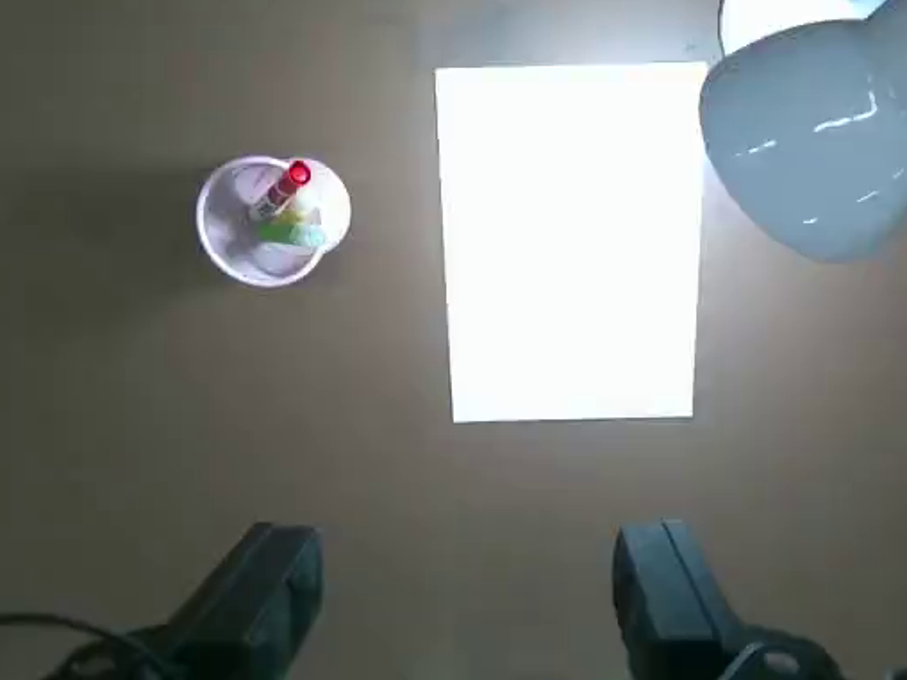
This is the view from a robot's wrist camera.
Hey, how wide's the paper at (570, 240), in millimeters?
213 mm
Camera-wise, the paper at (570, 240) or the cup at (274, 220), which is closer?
the cup
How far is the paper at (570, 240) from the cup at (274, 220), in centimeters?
23.4 cm
